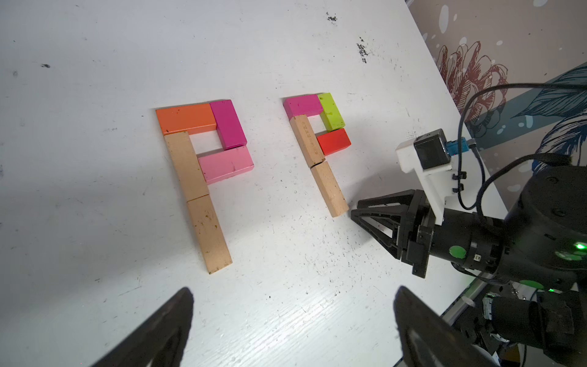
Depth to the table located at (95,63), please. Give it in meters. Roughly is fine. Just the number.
0.23

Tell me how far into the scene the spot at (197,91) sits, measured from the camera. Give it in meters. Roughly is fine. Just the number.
0.27

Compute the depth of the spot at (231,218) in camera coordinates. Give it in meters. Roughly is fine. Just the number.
0.25

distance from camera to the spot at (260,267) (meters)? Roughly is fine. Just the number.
0.24

